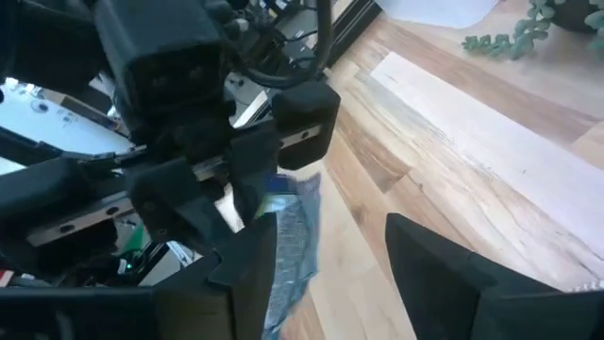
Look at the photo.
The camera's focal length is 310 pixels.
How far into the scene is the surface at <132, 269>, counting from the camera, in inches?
28.3
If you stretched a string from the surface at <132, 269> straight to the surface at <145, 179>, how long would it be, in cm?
71.0
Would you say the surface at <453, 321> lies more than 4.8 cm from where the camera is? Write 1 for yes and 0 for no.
1
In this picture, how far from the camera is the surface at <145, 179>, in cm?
13.6
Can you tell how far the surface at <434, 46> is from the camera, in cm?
37.9
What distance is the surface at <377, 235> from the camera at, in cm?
31.1
